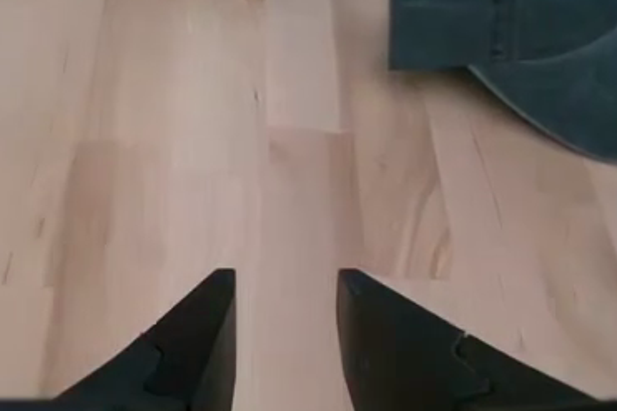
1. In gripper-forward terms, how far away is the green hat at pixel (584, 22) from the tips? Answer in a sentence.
Projected onto the approach axis, the distance from the fingertips to the green hat at pixel (584, 22) comes to 21.0 cm.
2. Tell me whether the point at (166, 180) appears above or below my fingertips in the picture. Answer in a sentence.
The point at (166, 180) appears above the fingertips in the picture.
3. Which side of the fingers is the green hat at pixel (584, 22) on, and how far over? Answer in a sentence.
To line the gripper up with the green hat at pixel (584, 22), it needs to move 17.6 cm right.
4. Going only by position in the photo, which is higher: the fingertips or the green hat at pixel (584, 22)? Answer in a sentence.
In the photo, the green hat at pixel (584, 22) appears higher than the fingertips.
